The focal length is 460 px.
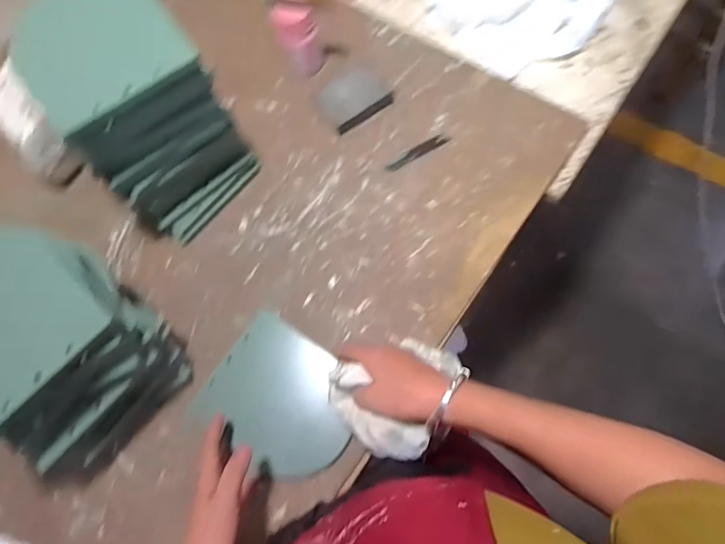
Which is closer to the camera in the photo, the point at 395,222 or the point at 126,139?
the point at 126,139

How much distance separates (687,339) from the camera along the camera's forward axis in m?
1.328

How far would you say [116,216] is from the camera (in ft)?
2.150

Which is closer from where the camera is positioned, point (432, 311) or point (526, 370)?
point (432, 311)

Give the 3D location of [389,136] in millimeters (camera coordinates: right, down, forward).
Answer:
(38, -191, 653)

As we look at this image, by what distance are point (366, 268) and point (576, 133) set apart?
350 millimetres

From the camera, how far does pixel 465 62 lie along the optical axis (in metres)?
0.687

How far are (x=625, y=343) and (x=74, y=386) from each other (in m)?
1.437

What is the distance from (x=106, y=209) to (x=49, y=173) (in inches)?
3.21

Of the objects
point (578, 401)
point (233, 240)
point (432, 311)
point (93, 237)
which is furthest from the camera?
point (578, 401)

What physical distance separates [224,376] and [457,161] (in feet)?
1.347

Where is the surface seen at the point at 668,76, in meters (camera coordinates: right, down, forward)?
(0.975, -0.622, 1.480)

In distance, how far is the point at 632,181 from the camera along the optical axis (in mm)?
1452

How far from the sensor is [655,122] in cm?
155.4

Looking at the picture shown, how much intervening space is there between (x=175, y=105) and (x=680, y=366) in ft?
4.811

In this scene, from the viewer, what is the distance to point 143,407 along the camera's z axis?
527mm

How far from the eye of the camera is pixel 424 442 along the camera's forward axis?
441mm

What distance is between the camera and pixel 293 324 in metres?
0.577

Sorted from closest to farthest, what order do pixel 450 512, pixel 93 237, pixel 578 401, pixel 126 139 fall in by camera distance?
pixel 450 512 → pixel 126 139 → pixel 93 237 → pixel 578 401

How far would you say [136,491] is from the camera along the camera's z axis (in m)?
0.530

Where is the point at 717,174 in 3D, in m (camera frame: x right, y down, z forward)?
(1.243, -0.340, 1.624)

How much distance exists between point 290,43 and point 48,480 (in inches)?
24.52

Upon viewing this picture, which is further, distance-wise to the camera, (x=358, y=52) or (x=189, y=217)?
(x=358, y=52)
